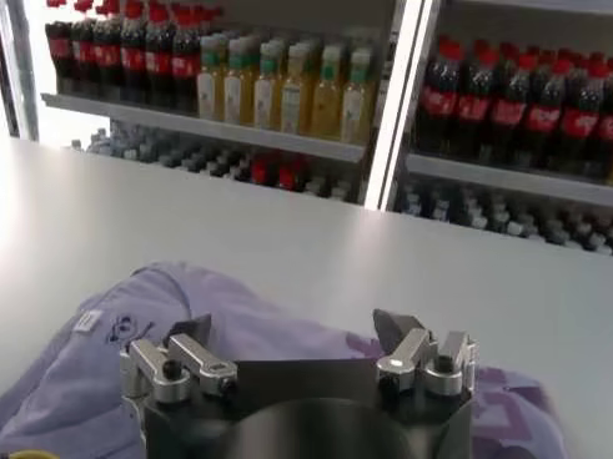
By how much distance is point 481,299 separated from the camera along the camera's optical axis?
0.34m

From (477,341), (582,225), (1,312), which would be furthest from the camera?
(582,225)

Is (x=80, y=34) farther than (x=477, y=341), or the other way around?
(x=80, y=34)

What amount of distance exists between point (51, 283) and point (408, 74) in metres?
0.73

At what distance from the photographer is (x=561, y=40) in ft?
3.67

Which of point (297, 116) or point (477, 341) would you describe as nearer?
point (477, 341)

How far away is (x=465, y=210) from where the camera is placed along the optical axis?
1067 mm

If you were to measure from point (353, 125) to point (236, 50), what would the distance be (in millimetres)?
334

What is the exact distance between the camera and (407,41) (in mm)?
774

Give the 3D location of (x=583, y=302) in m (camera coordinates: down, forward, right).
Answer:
(0.063, 0.361, 0.237)

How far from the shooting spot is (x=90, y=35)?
1015 millimetres

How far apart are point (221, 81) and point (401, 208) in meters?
0.56

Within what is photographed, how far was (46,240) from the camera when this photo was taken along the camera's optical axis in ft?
1.07

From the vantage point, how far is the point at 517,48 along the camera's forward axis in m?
1.07

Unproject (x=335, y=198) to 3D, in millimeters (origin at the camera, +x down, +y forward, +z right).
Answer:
(-79, 1064, 72)

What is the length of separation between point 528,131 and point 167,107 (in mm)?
867

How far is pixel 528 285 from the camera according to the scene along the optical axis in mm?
373

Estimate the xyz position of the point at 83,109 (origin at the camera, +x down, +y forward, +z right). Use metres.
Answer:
(-0.328, 1.075, -0.609)

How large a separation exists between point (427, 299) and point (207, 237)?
0.20 meters

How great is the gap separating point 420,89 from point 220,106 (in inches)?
19.07

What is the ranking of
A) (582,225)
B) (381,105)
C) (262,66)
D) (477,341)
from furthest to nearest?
(582,225), (262,66), (381,105), (477,341)

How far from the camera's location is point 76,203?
15.28 inches

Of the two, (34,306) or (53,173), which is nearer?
(34,306)
